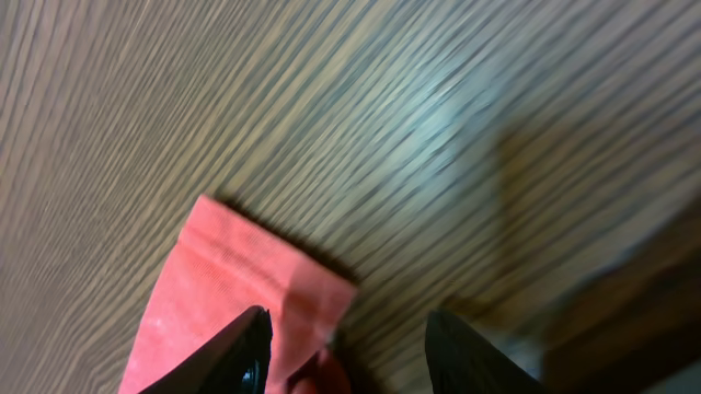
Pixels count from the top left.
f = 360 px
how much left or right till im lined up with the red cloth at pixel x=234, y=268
left 1.6 in
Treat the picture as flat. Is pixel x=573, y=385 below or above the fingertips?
below
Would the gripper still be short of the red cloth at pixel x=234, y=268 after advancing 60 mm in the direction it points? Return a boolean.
false
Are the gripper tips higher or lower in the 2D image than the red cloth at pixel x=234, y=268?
lower
